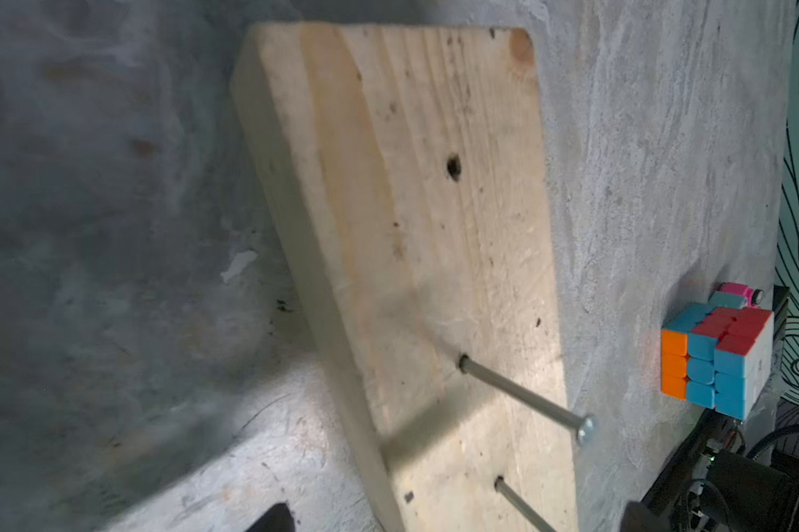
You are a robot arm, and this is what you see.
Need the left-right offset of the plank at (421, 231) wrt the fingertips.
Answer:
left by 9 mm
How far is the plank at (421, 231) displaced vertically from the end effector's aim, in the end effector frame?
Answer:
up by 63 mm
